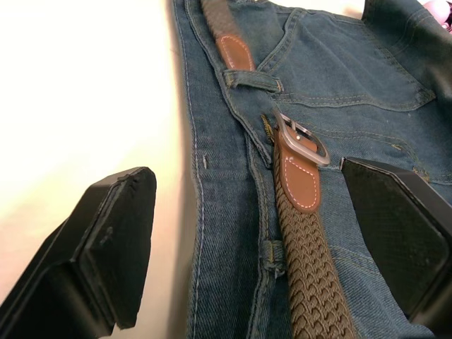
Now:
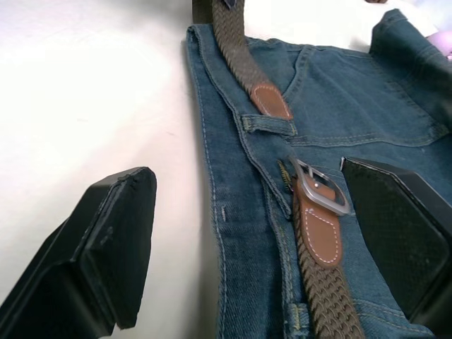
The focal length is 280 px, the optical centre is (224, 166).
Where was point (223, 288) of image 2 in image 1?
[200, 226]
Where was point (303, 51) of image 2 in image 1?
[293, 13]
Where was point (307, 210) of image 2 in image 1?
[287, 159]
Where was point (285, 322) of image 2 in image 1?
[260, 257]
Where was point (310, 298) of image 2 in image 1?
[284, 235]
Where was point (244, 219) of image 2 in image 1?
[225, 167]
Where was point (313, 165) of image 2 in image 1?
[298, 121]
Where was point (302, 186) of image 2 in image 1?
[283, 135]
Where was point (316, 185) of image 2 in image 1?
[298, 137]
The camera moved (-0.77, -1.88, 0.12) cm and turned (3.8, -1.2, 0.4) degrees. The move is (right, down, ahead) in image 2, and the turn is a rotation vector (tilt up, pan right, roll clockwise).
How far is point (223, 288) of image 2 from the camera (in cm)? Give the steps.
Match in image 1: (200, 226)
Lens distortion: small
With the camera's turn undone = (200, 226) rotated by (-3.8, 1.2, -0.4) degrees = (206, 246)
Disparity in y = 246 - 288 = -42 px
Pixels from centre = 246 - 166 = 80 px
Depth = (focal length · move down - pixels from centre · move ahead) / disparity = (280 · (-1.88) - 80 · 0.12) / (-42) = (-526.4 - 9.6) / (-42) = -536 / (-42) = 12.8 cm
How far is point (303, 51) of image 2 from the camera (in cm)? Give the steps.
Match in image 1: (293, 13)
Lens distortion: small
With the camera's turn undone = (293, 13) rotated by (-3.8, 1.2, -0.4) degrees = (296, 35)
Disparity in y = 35 - 51 = -16 px
Pixels from centre = 35 - 166 = -131 px
Depth = (focal length · move down - pixels from centre · move ahead) / disparity = (280 · (-1.88) - (-131) · 0.12) / (-16) = (-526.4 - (-15.72)) / (-16) = -510.68 / (-16) = 31.9 cm
